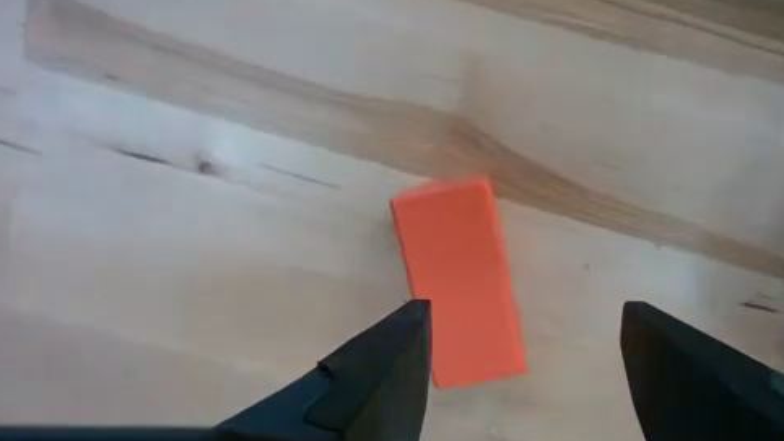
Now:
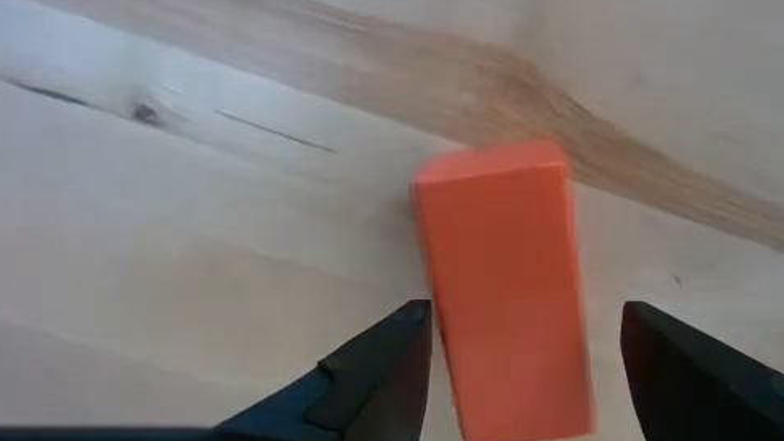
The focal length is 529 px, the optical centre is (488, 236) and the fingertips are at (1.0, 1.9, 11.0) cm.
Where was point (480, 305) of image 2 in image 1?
[441, 283]
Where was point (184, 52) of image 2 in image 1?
[235, 124]
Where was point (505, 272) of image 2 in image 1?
[456, 259]
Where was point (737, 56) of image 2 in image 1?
[611, 110]
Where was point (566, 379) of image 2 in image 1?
[503, 334]
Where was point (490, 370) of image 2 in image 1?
[450, 331]
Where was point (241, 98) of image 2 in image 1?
[274, 154]
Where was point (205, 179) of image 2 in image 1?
[247, 212]
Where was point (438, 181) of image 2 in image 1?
[408, 199]
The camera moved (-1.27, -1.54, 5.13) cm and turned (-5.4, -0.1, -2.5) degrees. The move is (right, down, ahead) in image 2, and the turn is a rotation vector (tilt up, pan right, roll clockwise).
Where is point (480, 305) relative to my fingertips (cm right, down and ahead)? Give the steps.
In image 1: (441, 283)
Lens distortion: small
Without the rotation = (441, 283) rotated by (5.4, 0.1, 2.5) degrees = (441, 231)
Disparity in y = 231 - 305 = -74 px
Pixels from centre = 231 - 236 = -5 px
Depth = (focal length × move down - pixels from centre × move ahead) / disparity = (529 × (-1.54) - (-5) × 5.13) / (-74) = (-814.66 - (-25.65)) / (-74) = -789.01 / (-74) = 10.7 cm
Right of the camera = (x - centre x) × depth / focal length = (480 - 488) × 10.7 / 529 = -0.2 cm
Down from the camera = (y - centre y) × depth / focal length = (305 - 236) × 10.7 / 529 = 1.4 cm
Offset = (right, down, depth) - fingertips = (-0.2, 1.4, 10.7) - (1.0, 1.9, 11.0) = (-1.2, -0.5, -0.3) cm
Would closing now pinch that exact spot? yes
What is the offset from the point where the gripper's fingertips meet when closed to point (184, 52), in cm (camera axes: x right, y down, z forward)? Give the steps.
In image 1: (235, 124)
Lens distortion: small
Without the rotation = (235, 124) rotated by (5.4, 0.1, 2.5) degrees = (236, 59)
Disparity in x = 236 - 184 = 52 px
Pixels from centre = 236 - 488 = -252 px
Depth = (focal length × move right - pixels from centre × move ahead) / disparity = (529 × (-1.27) - (-252) × 5.13) / 52 = (-671.83 - (-1292.76)) / 52 = 620.93 / 52 = 11.9 cm
Right of the camera = (x - centre x) × depth / focal length = (184 - 488) × 11.9 / 529 = -6.8 cm
Down from the camera = (y - centre y) × depth / focal length = (52 - 236) × 11.9 / 529 = -4.1 cm
Offset = (right, down, depth) - fingertips = (-6.8, -4.1, 11.9) - (1.0, 1.9, 11.0) = (-7.8, -6.0, 0.9) cm
Would closing now pinch that exact spot? no
